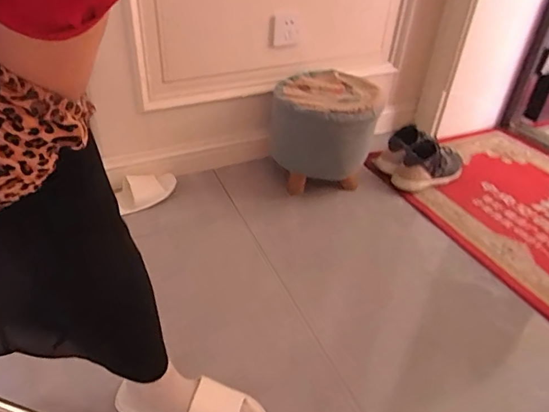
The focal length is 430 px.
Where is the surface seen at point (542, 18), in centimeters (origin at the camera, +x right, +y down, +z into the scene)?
(95.9, -68.0, 161.2)

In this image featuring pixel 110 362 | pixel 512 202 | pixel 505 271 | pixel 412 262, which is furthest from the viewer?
pixel 512 202

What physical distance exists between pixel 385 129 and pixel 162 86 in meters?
0.75

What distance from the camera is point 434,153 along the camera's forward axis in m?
1.28

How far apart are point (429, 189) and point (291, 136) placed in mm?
439

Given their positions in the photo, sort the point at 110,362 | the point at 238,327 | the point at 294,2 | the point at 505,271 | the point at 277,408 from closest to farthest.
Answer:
the point at 110,362 < the point at 277,408 < the point at 238,327 < the point at 505,271 < the point at 294,2

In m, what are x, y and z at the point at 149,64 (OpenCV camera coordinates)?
(-0.336, -0.380, 1.099)

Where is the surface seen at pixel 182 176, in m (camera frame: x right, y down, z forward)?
(-0.269, -0.086, 1.223)

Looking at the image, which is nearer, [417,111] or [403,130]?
[403,130]

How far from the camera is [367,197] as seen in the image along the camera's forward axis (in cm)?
128.6

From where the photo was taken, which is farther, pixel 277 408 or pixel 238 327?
pixel 238 327

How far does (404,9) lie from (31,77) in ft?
4.66

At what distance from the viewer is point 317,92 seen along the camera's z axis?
1.17 metres

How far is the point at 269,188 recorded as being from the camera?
1.25 meters

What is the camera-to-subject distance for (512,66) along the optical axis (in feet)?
5.69

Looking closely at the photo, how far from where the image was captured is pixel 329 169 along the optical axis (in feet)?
3.94

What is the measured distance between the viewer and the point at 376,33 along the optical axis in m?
1.48

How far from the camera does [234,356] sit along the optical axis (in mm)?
883

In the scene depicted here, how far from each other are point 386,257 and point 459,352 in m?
0.28

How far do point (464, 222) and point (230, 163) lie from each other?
654 mm

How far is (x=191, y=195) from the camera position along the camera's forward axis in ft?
3.92

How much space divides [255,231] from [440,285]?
46.2 cm

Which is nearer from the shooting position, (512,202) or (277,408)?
(277,408)
